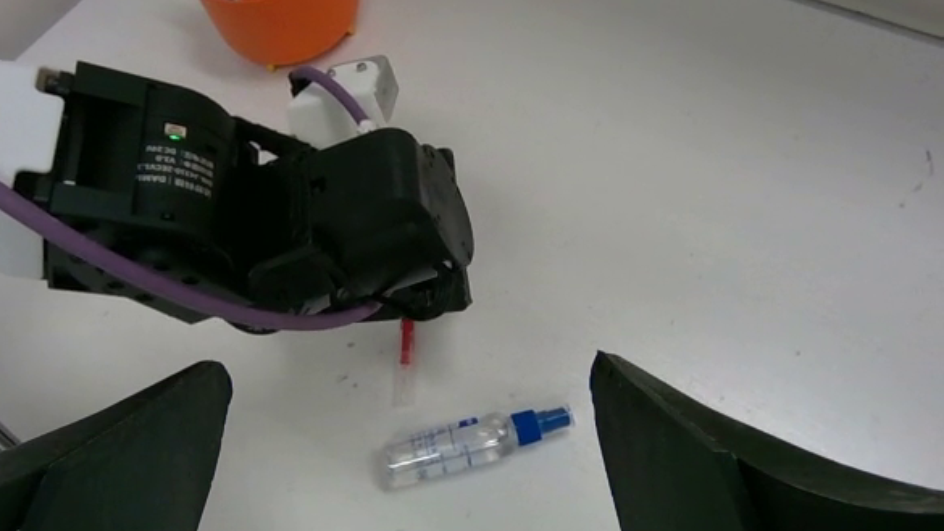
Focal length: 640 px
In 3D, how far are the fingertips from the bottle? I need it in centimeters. 28.9 centimetres, roughly.
